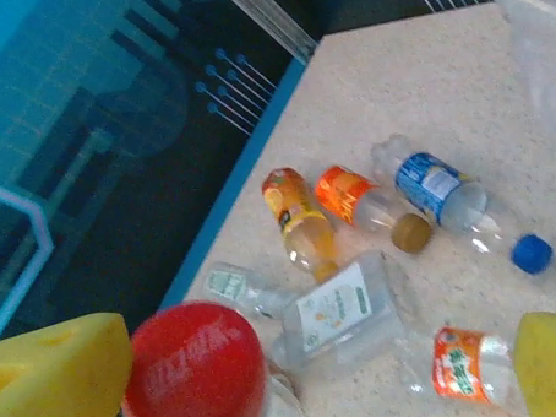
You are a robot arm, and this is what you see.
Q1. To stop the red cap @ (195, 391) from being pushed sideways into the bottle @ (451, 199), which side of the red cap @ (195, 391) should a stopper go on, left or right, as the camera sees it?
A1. Right

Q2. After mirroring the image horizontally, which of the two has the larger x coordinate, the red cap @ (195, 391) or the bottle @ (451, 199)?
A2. The red cap

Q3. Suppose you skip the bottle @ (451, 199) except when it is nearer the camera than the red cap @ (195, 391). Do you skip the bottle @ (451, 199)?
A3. Yes

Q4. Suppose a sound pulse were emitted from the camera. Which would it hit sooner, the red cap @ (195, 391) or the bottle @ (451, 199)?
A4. The red cap

